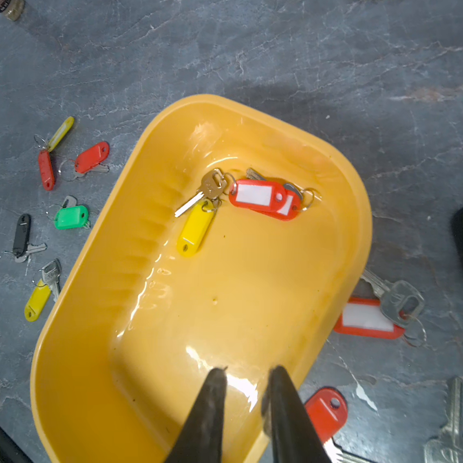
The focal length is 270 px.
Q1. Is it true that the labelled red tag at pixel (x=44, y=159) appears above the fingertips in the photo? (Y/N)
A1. Y

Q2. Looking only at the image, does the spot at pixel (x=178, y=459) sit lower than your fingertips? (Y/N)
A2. Y

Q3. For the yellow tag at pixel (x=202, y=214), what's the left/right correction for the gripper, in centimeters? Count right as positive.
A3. -4.0

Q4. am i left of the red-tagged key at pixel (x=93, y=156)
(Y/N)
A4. N

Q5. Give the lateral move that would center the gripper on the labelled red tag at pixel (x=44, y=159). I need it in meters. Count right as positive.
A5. -0.244

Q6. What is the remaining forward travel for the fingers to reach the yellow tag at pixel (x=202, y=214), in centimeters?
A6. 14.7

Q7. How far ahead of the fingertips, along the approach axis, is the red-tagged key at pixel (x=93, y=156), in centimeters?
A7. 23.6

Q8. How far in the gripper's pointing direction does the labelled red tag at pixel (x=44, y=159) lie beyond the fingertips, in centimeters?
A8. 25.6

